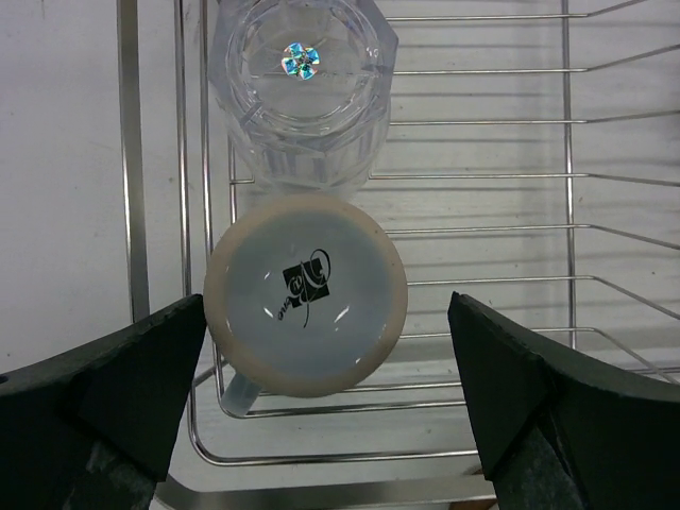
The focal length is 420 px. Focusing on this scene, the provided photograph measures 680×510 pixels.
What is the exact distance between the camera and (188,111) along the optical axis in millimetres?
247

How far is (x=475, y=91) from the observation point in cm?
25.8

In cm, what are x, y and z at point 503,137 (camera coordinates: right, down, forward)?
(9.8, -7.6, 25.9)

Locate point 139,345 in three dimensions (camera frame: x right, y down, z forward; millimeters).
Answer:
(-51, 22, 102)

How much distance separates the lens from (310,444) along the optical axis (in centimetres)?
25.2

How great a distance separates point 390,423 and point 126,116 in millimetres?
245

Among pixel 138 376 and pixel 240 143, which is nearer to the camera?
pixel 138 376

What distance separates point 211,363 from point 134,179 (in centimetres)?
11.9

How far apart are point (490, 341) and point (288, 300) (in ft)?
0.213

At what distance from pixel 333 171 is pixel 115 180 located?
0.507ft

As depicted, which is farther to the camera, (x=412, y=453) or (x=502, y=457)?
(x=412, y=453)

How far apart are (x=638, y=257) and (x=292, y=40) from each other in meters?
0.252

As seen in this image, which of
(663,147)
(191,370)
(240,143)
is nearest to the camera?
(191,370)

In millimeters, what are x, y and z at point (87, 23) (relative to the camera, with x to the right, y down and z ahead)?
(-154, -140, 244)

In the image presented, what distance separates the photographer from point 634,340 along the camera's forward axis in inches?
10.43

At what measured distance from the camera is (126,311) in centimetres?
24.5

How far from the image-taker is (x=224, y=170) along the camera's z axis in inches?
9.76

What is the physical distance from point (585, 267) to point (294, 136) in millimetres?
213

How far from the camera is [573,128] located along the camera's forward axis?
10.30 inches

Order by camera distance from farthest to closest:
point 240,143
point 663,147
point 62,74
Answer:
point 663,147 → point 62,74 → point 240,143

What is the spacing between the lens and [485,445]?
11.3cm

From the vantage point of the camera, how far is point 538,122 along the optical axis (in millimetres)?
260

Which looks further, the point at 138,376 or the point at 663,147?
the point at 663,147
